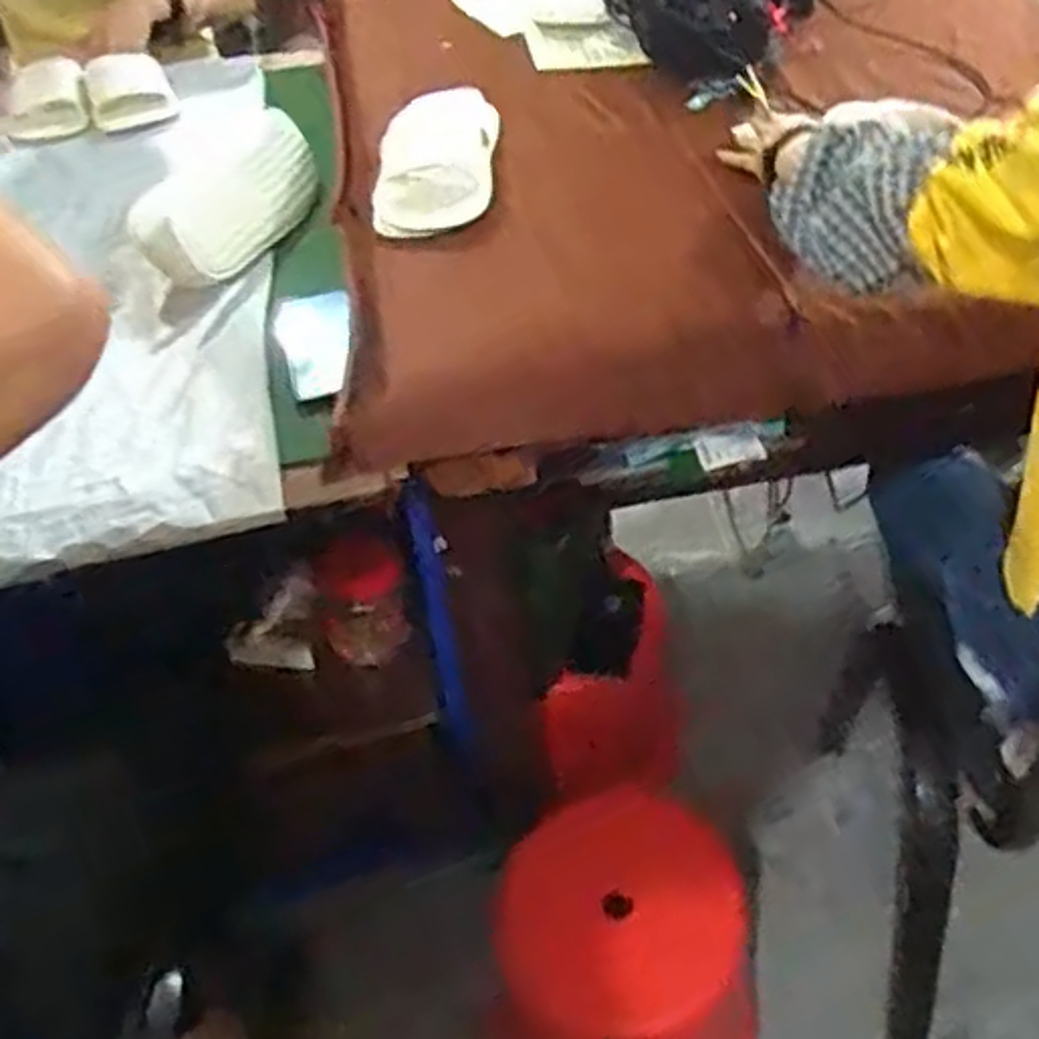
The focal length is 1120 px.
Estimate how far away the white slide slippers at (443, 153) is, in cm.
114.4
